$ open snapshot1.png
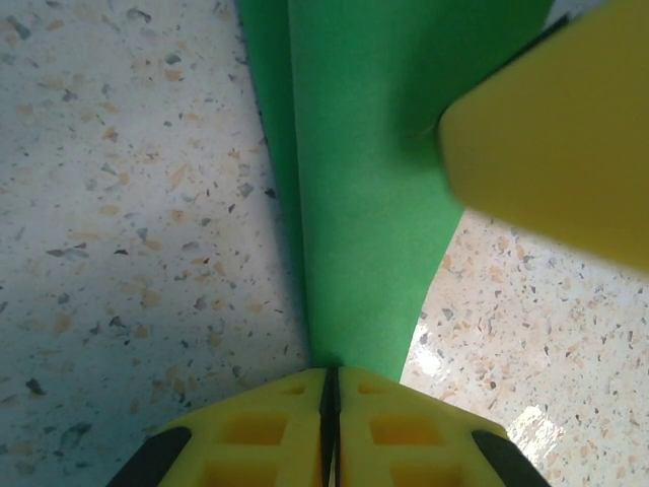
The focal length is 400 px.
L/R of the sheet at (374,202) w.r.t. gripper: right
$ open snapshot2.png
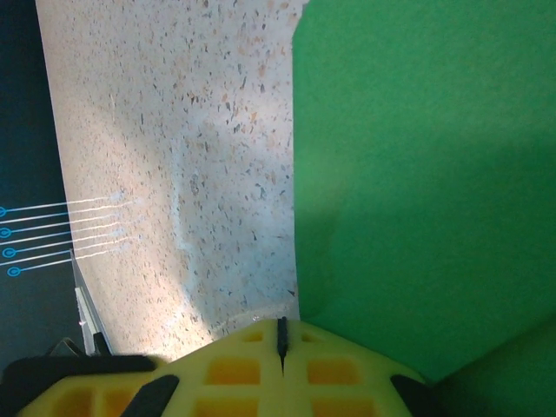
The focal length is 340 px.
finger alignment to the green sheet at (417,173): right 2.3 cm; up 5.2 cm
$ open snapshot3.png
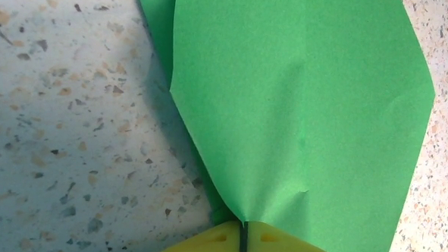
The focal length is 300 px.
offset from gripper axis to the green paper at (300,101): right 1.9 cm; up 3.5 cm
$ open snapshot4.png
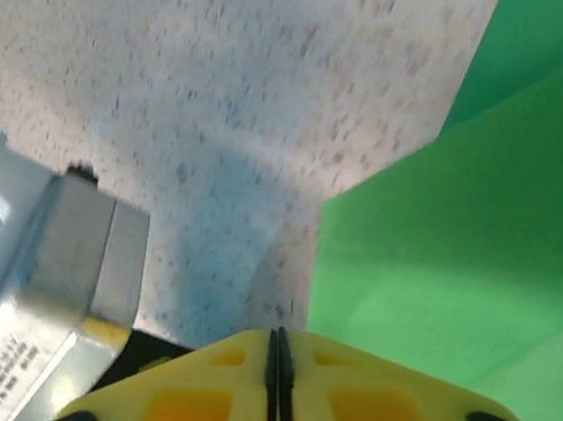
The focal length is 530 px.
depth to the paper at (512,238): 11.2 cm
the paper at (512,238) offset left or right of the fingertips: right 5.0 cm
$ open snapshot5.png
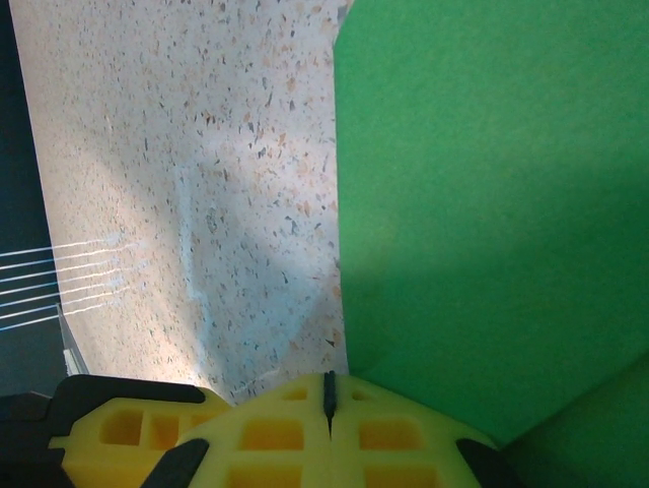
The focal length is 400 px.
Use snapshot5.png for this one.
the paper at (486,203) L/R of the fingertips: right
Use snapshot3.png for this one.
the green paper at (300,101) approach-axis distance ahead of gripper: 2.9 cm
